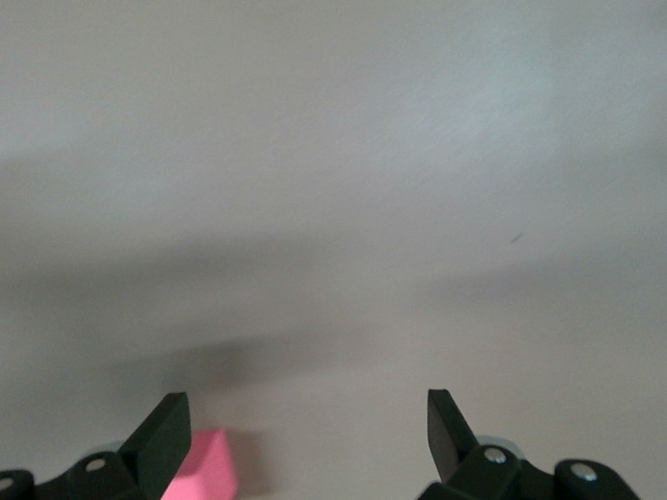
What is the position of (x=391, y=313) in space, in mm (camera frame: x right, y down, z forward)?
(45, 50, 329)

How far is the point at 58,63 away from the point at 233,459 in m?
0.348

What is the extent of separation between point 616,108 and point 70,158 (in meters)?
0.419

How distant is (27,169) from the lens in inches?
12.16

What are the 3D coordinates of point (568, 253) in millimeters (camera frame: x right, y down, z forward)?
(186, 2, 321)

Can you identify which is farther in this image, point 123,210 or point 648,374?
point 648,374

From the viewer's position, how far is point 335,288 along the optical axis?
32.6 cm

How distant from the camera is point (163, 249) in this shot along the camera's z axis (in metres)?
0.318

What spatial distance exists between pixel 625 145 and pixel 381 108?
0.190 meters

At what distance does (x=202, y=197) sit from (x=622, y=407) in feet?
1.288

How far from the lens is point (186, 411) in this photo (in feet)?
0.471

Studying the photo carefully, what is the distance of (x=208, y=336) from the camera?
1.084 feet

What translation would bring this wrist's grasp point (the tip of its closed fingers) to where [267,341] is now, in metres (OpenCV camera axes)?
(-0.046, 0.014, 0.169)

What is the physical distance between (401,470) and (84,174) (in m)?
0.360

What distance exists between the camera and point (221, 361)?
0.334 metres

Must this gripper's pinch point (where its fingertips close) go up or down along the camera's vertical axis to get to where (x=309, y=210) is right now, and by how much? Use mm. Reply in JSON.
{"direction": "up", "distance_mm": 92}

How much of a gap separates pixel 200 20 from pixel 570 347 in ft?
1.275

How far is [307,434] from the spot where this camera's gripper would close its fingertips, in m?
0.209

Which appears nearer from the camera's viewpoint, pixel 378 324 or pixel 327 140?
pixel 327 140

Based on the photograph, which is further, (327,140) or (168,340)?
(168,340)

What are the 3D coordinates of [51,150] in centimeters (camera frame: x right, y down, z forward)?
(-21.9, -7.8, 30.7)

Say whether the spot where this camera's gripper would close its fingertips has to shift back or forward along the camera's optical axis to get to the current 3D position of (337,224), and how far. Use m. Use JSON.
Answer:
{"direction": "forward", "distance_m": 0.154}

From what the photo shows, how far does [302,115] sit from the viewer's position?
0.304 meters

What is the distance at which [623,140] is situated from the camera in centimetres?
30.6

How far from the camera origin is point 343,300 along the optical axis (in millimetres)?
327
